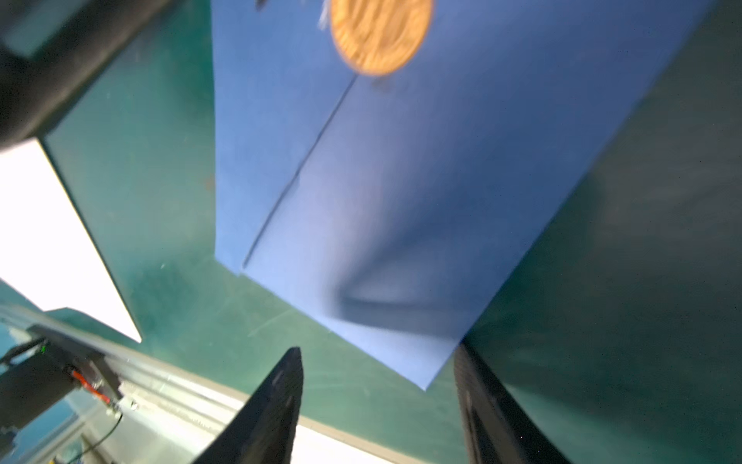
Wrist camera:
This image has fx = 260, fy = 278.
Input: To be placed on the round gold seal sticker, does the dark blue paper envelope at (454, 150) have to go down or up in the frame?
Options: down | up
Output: up
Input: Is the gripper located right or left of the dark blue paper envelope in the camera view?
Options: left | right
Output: left
